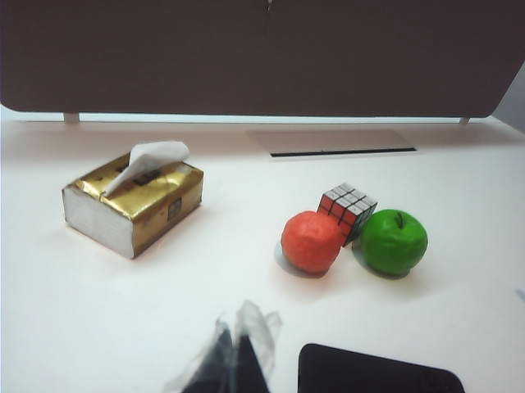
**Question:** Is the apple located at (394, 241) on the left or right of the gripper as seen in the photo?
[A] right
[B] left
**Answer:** [A] right

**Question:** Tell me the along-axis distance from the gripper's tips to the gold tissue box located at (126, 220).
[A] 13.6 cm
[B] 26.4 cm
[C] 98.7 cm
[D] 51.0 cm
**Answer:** [B] 26.4 cm

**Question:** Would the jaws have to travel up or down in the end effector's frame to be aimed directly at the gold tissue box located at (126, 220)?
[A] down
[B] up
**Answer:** [A] down

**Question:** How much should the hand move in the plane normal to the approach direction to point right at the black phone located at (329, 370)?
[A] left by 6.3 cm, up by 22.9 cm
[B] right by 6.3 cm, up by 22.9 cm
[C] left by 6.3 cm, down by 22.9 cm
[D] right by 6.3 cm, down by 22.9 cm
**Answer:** [D] right by 6.3 cm, down by 22.9 cm

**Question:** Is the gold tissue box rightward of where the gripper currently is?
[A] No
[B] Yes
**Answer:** [A] No

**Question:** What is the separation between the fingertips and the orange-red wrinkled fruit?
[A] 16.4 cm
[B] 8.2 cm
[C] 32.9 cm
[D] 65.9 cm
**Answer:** [C] 32.9 cm

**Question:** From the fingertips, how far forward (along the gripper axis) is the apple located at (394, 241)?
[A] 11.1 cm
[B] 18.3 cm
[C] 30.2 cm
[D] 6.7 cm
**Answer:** [C] 30.2 cm

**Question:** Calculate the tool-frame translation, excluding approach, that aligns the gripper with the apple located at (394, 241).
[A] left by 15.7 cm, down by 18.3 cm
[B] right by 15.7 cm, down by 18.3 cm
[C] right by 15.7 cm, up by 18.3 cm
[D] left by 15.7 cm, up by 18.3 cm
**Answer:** [B] right by 15.7 cm, down by 18.3 cm

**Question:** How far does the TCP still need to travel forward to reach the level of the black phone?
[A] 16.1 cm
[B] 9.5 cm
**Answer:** [A] 16.1 cm

